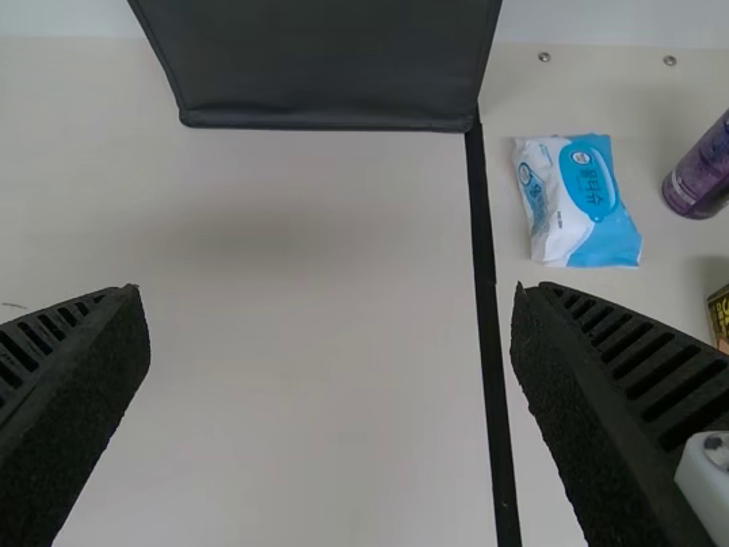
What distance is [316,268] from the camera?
472 millimetres

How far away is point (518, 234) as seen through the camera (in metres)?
0.490

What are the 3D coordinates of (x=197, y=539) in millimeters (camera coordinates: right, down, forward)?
(-121, 192, 384)

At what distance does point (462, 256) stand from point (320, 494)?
0.232 m

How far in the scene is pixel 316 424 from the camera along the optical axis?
0.418 m

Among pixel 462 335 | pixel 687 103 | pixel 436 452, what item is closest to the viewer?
pixel 436 452

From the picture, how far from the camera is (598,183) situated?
0.448 meters

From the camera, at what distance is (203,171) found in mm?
513

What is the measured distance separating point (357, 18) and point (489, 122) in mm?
190

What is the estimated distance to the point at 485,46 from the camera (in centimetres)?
44.5

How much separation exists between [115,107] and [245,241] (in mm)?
216

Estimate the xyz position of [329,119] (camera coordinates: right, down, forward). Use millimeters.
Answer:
(-34, -152, 524)

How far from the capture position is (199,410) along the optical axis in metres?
0.421

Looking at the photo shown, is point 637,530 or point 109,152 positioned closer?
point 637,530

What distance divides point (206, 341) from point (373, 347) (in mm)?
139

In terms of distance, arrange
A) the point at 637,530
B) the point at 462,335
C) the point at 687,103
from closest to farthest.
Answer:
1. the point at 637,530
2. the point at 462,335
3. the point at 687,103

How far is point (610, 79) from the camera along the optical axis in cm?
57.1

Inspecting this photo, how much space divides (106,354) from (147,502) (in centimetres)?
35.4

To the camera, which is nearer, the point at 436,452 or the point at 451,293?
the point at 436,452

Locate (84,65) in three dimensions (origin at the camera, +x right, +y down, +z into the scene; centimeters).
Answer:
(-30.2, -22.5, 56.8)

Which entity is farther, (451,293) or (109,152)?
(109,152)

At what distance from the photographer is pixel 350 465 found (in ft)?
1.333

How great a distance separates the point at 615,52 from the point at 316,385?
494mm
